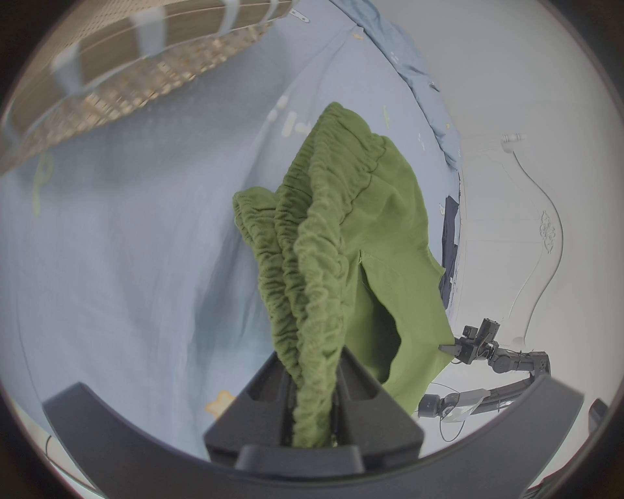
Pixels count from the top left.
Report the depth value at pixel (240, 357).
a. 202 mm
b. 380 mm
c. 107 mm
c
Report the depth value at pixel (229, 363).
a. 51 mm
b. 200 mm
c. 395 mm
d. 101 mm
d
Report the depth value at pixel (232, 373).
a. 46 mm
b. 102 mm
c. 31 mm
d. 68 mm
b
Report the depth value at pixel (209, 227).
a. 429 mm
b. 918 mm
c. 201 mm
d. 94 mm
d
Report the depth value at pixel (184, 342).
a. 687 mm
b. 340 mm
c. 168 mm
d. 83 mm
d
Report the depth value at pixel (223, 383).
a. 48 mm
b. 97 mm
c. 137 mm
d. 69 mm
b
